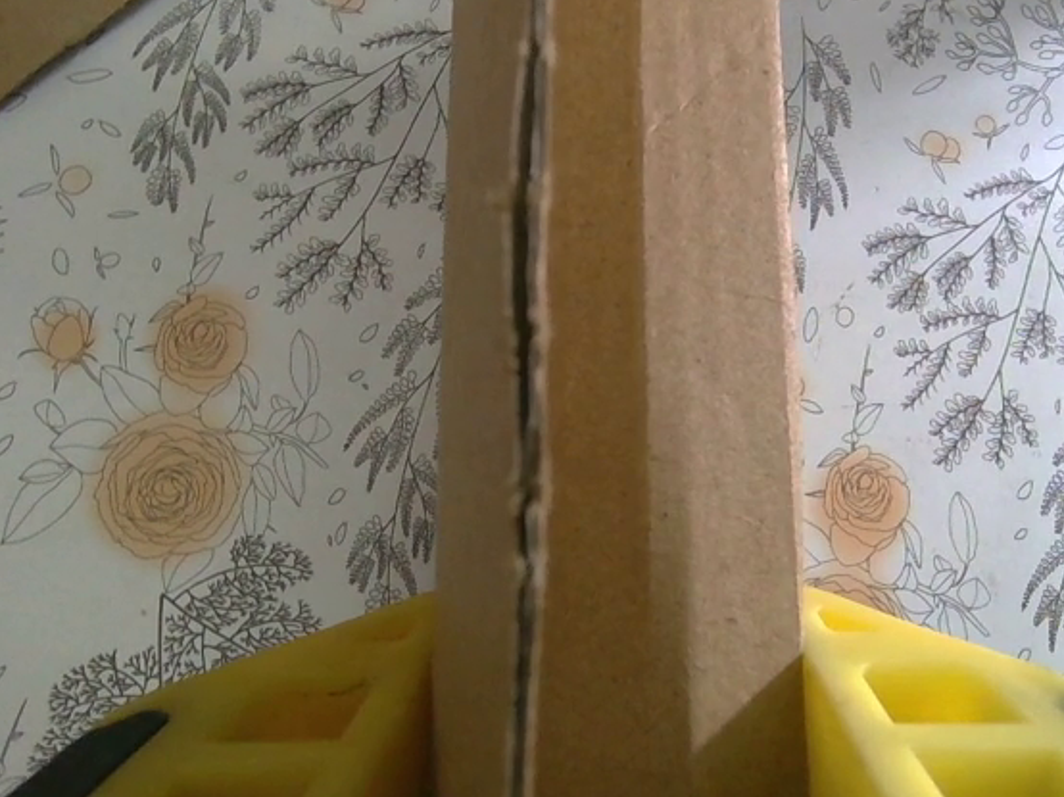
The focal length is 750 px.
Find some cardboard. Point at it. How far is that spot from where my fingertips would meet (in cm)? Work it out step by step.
Where the fingertips would meet: at (616, 626), depth: about 9.4 cm
Cardboard: at (619, 544), depth: about 6.9 cm
Ahead = object depth - fingertip depth = 6.9 - 9.4 = -2.5 cm
Right of the fingertips: about 0.0 cm
Down from the fingertips: about -1.7 cm
Straight-line distance = sqrt(ahead^2 + right^2 + down^2) = sqrt((-2.5)^2 + 0.0^2 + (-1.7)^2) = 3.0 cm
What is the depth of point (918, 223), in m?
0.241
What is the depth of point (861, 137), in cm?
24.6
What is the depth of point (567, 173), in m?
0.074
